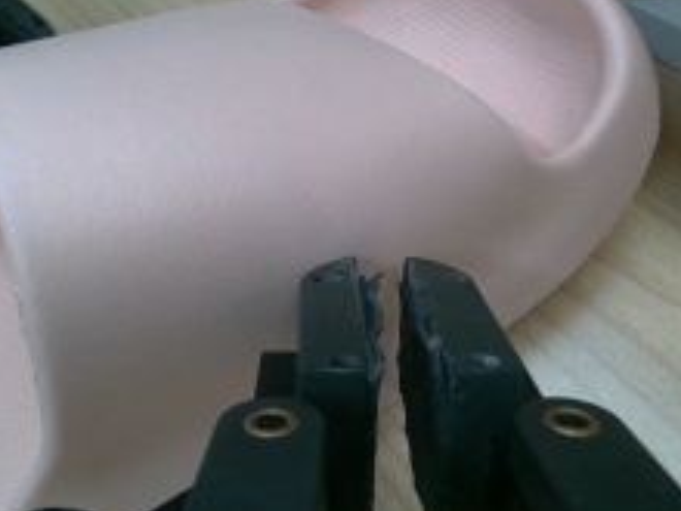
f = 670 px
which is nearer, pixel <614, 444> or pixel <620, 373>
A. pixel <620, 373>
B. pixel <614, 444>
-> B.
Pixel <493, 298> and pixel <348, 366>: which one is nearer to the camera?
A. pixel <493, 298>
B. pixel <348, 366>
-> B.
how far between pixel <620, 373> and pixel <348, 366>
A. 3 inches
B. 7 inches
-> A.
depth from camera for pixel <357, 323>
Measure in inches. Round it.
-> 3 inches
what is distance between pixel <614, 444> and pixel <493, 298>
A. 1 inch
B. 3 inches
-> B.
